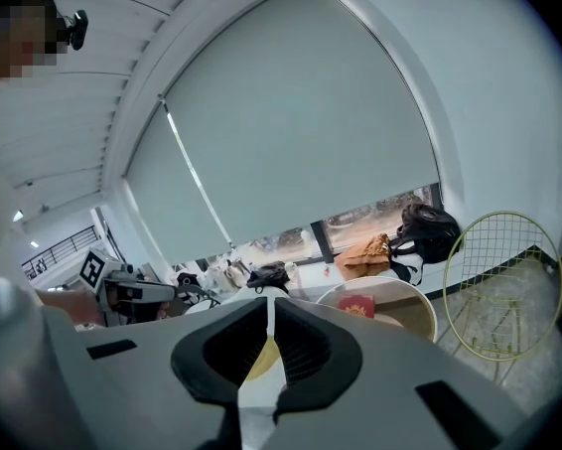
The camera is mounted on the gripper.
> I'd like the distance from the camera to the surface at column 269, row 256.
It's roughly 175 centimeters from the lens.
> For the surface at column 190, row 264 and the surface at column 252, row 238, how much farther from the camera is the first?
Estimated 80 centimeters.
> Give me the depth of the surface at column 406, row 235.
About 72 centimeters from the camera.
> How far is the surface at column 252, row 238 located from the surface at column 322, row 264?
63 centimeters or so.
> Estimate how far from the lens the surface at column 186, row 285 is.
Somewhere near 142 centimeters.
